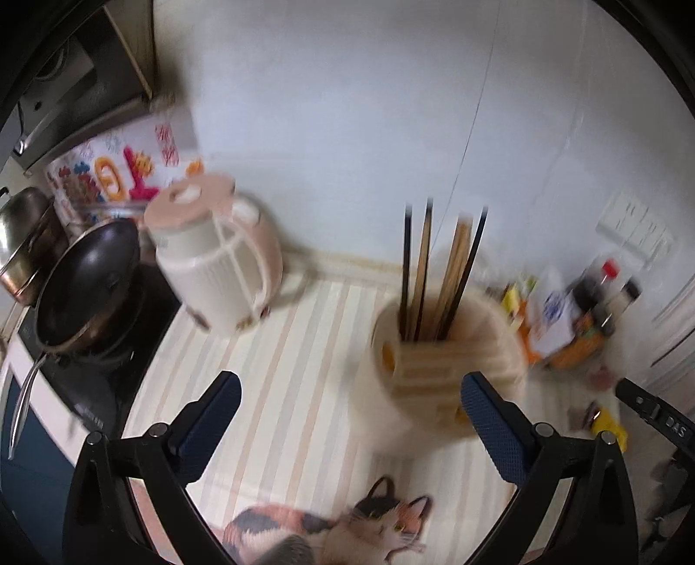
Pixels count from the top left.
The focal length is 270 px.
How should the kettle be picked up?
By its side handle, keeping it upright.
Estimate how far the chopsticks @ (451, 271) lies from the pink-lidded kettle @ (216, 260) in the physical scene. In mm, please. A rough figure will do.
258 mm
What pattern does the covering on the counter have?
It has pale stripes, with a picture of a cat near the front.
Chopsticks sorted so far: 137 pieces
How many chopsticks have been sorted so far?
137 pieces
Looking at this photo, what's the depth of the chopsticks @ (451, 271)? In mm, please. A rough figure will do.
223 mm
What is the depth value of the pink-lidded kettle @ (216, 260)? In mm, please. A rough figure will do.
288 mm
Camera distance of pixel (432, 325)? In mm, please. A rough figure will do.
256 mm
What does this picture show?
A robot gripper's view of a kitchen counter with a pale kettle, a holder with chopsticks standing in it, pans on a stove and some bottles in the corner.
